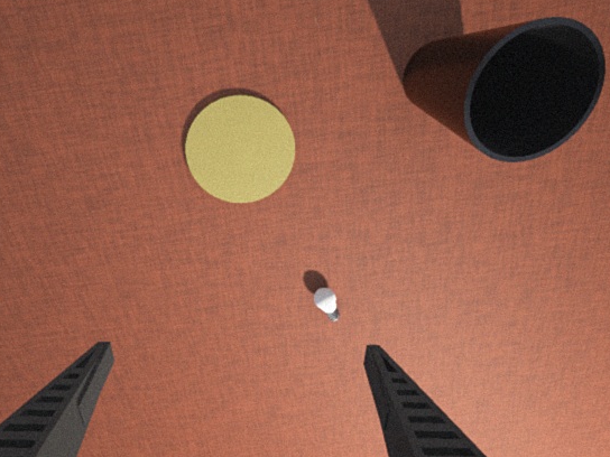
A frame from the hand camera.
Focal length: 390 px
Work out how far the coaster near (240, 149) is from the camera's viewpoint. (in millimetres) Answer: 307 mm.
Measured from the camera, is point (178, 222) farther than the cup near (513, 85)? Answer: Yes.
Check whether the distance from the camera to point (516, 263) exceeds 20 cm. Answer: Yes.
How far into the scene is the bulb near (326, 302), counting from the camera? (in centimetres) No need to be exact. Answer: 37 cm.
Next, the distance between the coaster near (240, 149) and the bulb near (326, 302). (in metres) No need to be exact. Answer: 0.16 m.
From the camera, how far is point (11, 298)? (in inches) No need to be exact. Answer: 13 in.
